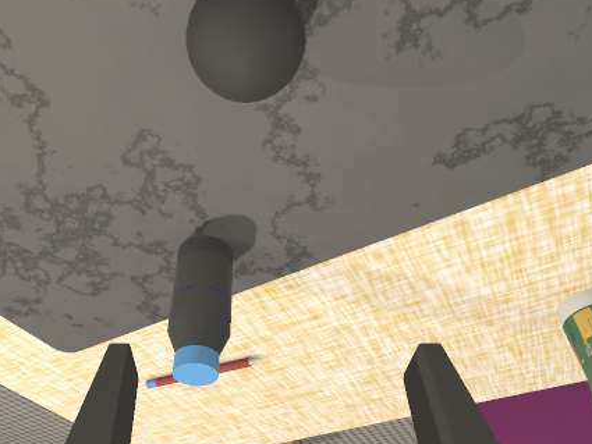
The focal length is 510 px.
(1) The pen at (x=223, y=369) vs the bottle at (x=201, y=309): is the first one nearer the camera? (Y/N)
Solution: N.
(2) How far off is the ball at (x=245, y=36) from whoever took this picture, in meters?
Solution: Roughly 0.219 meters.
(3) Depth check: is the spot at pixel (x=169, y=241) in front of the spot at pixel (x=173, y=9) from the camera's point of view? (Y/N)
Solution: N.
(4) Could you work out the distance between the pen at (x=223, y=369) and the spot at pixel (x=169, y=241), in meters?
Solution: Roughly 0.185 meters.
(5) Work out how far the spot at pixel (x=507, y=439) is from the camera's viewpoint. Give it in meters.
Solution: Roughly 2.202 meters.
(6) Between the spot at pixel (x=309, y=174) and the spot at pixel (x=141, y=31), which is further from where the shot was taken?
Solution: The spot at pixel (x=309, y=174).
(7) camera to the spot at pixel (x=133, y=46) distance pls
Give it in meters.
Solution: Roughly 0.272 meters.
(8) Can you tell how far the spot at pixel (x=463, y=32) is from the camera, in meters?
Solution: Roughly 0.284 meters.
